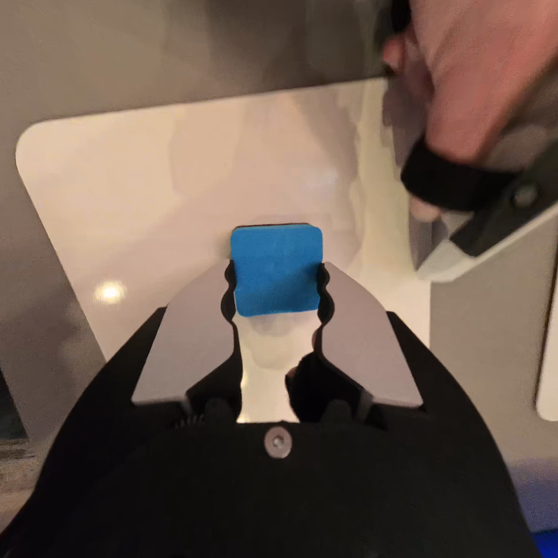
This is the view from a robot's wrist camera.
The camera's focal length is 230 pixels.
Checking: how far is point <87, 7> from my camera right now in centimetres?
10.6
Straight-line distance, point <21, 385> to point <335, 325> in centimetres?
20.4
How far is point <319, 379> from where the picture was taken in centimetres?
7.4
